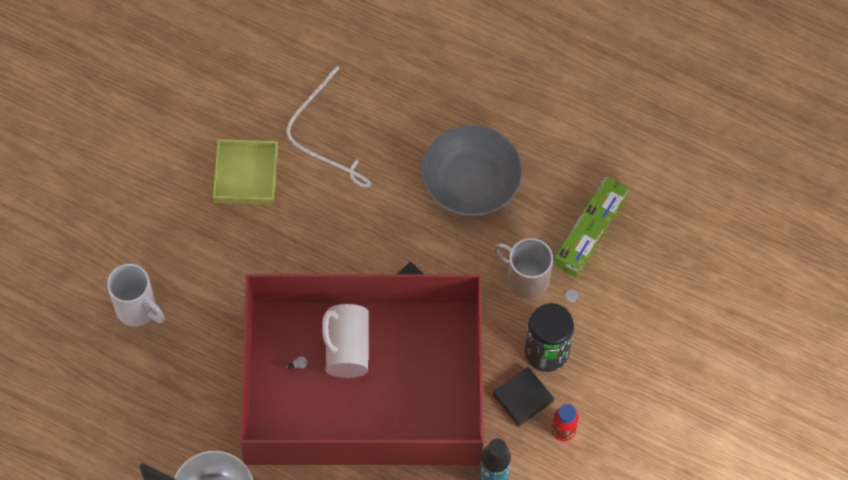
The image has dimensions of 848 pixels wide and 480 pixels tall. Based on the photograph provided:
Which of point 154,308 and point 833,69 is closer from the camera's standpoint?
point 154,308

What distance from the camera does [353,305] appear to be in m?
3.58

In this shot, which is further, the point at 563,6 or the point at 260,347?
the point at 563,6

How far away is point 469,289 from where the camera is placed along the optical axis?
3606mm

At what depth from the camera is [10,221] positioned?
12.208 feet

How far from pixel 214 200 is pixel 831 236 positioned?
1.10 metres

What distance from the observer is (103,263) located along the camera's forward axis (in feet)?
12.11

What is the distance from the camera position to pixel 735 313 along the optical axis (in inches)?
144.12

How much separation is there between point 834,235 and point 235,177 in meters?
1.07

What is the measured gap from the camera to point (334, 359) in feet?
11.63

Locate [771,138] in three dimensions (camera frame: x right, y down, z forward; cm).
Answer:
(63.1, -18.4, 380.0)

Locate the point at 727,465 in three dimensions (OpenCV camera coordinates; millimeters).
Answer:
(514, 382, 3548)

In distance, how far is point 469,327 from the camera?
11.952 feet

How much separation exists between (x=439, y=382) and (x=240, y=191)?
50.7 cm

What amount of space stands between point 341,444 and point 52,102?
88.3 cm

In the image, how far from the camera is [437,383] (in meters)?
3.60

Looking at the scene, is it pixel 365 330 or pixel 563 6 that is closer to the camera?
pixel 365 330
